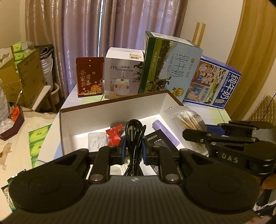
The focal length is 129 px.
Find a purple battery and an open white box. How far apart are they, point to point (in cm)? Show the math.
Purple battery: pixel (164, 131), depth ≈ 40.2 cm
Open white box: pixel (96, 113), depth ≈ 34.7 cm
Gap in the image plane ≈ 20.9 cm
Depth gap = 40.2 − 34.7 = 5.5 cm
Distance = √(gap in the image plane² + depth gap²) = √(20.9² + 5.5²) = 21.6 cm
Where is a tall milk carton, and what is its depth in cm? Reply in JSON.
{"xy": [168, 67], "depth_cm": 42.6}
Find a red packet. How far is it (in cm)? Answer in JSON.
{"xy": [114, 135], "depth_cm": 32.5}
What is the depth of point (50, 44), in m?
1.115
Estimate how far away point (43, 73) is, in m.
1.025
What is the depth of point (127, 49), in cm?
46.0
